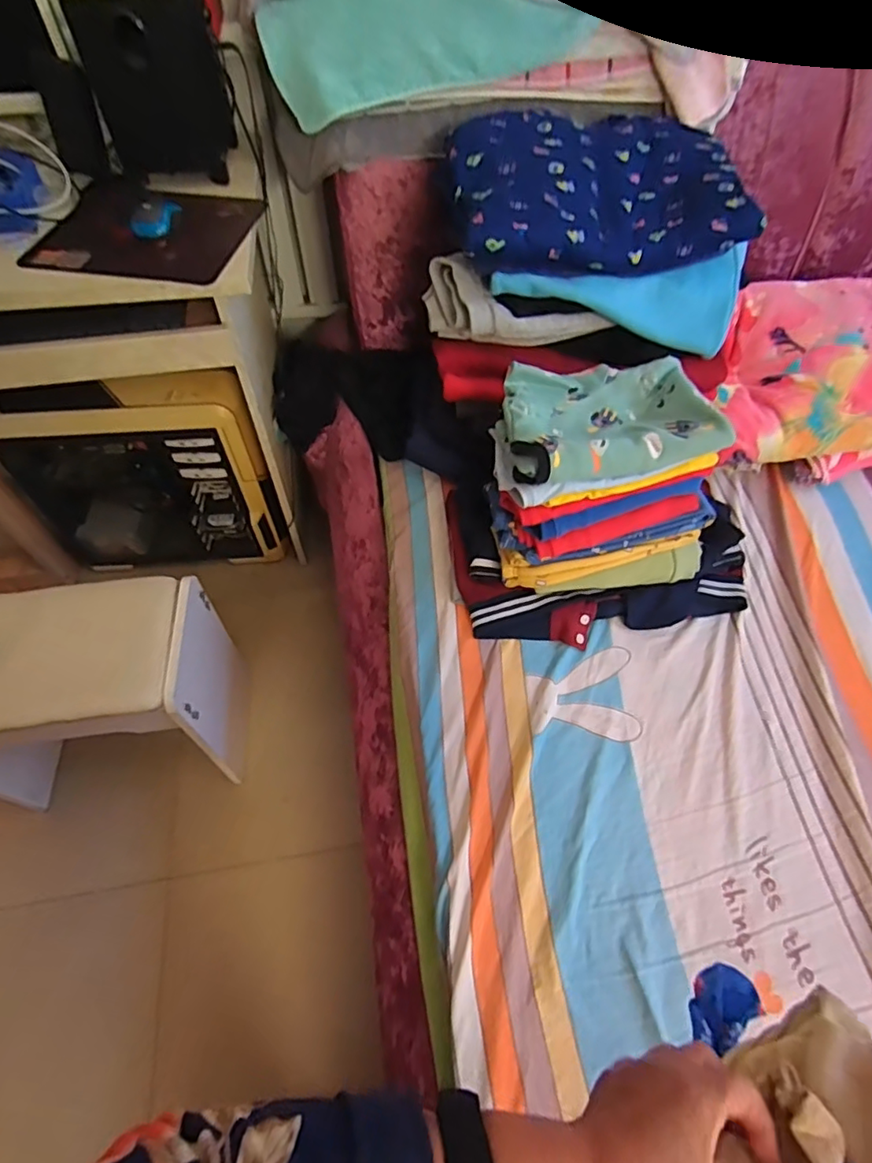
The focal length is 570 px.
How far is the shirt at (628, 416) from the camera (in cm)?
75.7
